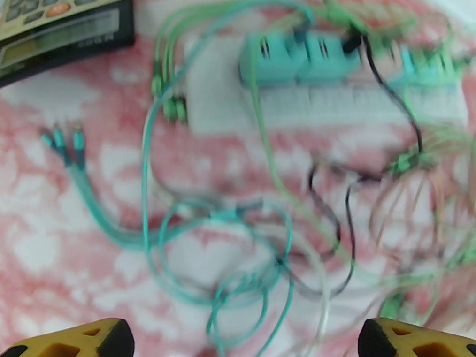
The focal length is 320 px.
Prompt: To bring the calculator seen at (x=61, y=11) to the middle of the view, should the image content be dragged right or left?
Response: Right.

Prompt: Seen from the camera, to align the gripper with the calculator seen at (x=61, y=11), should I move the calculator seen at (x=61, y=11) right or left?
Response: Right.

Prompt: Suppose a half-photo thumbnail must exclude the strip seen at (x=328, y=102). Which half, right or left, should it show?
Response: Left.

